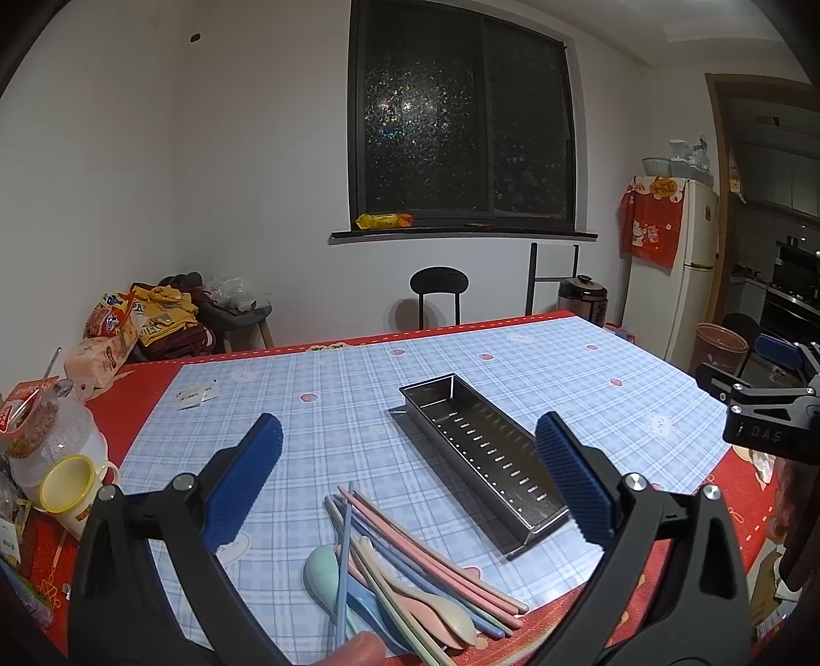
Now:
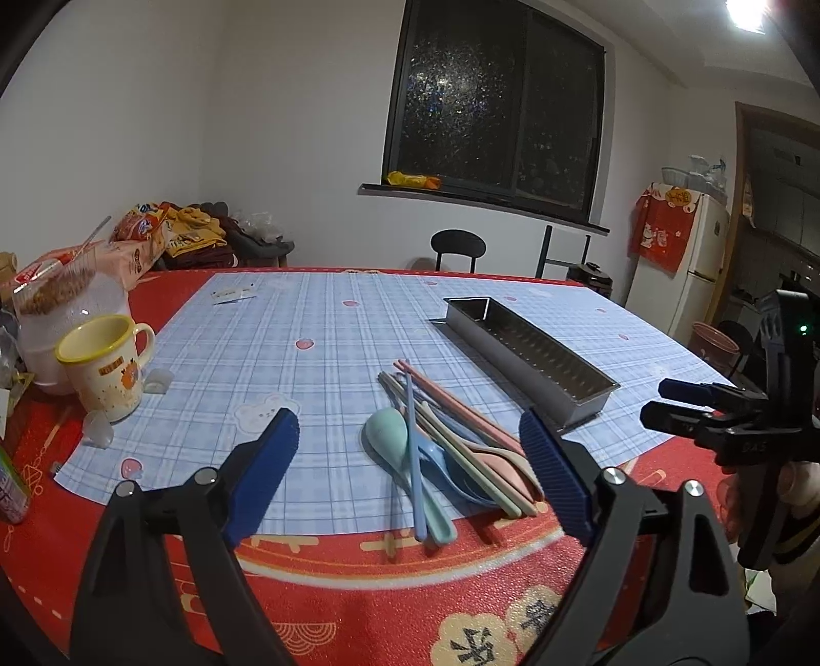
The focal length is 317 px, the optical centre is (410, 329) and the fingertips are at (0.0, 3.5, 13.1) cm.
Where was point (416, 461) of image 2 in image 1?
[341, 613]
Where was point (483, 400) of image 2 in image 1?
[433, 521]
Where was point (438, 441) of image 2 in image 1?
[370, 586]
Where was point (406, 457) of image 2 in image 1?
[337, 604]
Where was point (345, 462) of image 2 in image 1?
[288, 600]
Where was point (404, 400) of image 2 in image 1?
[342, 536]
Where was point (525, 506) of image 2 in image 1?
[443, 662]
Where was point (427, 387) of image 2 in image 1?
[369, 516]
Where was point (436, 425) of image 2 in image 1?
[369, 568]
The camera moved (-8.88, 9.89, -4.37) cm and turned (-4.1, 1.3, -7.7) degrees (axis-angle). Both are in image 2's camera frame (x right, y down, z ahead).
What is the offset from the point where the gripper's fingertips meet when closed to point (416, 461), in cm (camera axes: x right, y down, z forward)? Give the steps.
Same point in image 1: (341, 613)
Lens distortion: too large to triangulate
Depth ~ 22.5 cm
Right of the camera ~ 0.4 cm
Down from the camera ~ 10.0 cm
From the fingertips = (right, down, depth) - fingertips = (0.4, 10.0, 22.5) - (0.0, 3.5, 13.1) = (0.4, 6.5, 9.4) cm
If I closed now, would that point be between the fingertips? no
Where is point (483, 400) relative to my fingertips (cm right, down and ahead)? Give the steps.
Same point in image 1: (433, 521)
Lens distortion: too large to triangulate
Depth ~ 34.2 cm
Right of the camera ~ 8.1 cm
Down from the camera ~ 8.0 cm
From the fingertips = (right, down, depth) - fingertips = (8.1, 8.0, 34.2) - (0.0, 3.5, 13.1) = (8.1, 4.5, 21.1) cm
If I closed now, would that point be between the fingertips? no
